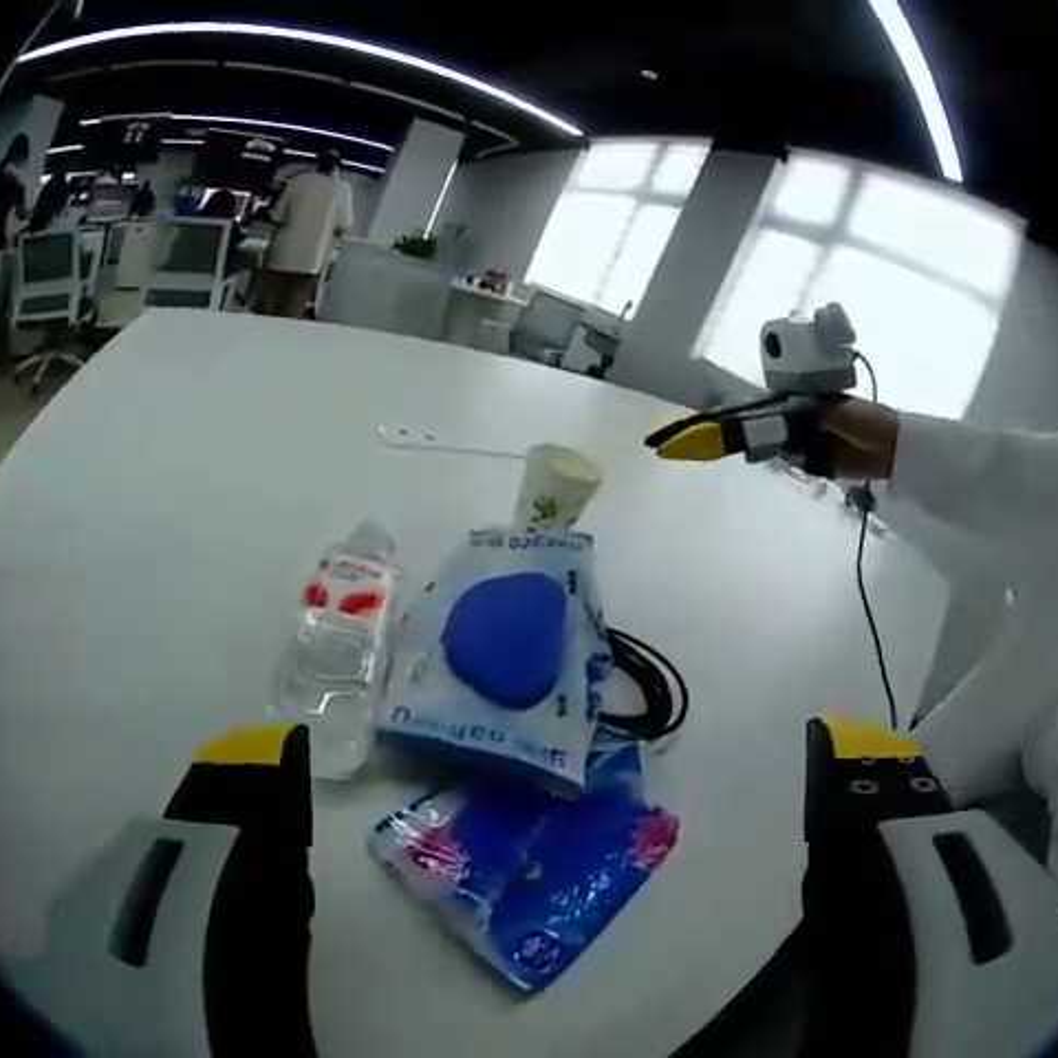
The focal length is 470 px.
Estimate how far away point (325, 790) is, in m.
0.17
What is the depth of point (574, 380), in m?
1.25
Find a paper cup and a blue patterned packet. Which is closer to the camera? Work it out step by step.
Paper cup: at (556, 486), depth ~ 40.0 cm
Blue patterned packet: at (527, 856), depth ~ 16.4 cm
Comparison: 16.4 < 40.0
Closer to the camera: blue patterned packet
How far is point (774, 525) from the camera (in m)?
0.82
